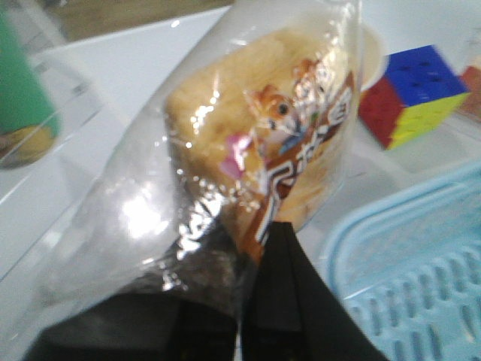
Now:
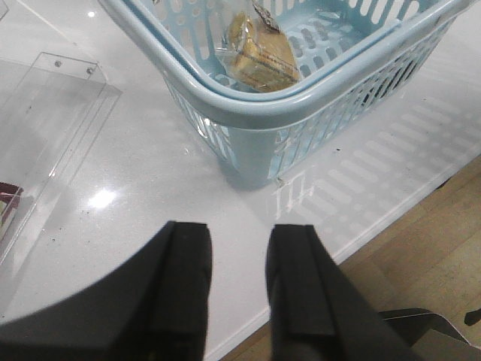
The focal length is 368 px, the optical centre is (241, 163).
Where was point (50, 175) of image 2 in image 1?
out of view
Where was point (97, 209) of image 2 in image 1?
out of view
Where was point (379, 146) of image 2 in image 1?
out of view
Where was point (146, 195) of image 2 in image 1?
out of view
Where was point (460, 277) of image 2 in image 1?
out of view
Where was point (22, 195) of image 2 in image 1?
out of view
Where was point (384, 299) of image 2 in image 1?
out of view
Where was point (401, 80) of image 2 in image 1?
out of view
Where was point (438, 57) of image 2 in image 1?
out of view
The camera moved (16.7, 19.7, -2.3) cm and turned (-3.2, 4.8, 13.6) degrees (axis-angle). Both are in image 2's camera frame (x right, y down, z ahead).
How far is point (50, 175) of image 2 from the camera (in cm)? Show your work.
In image 1: out of view, so can't triangulate
Depth by eye: about 41.0 cm
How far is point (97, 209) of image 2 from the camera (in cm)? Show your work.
In image 1: out of view, so can't triangulate
Depth by eye: about 38.8 cm
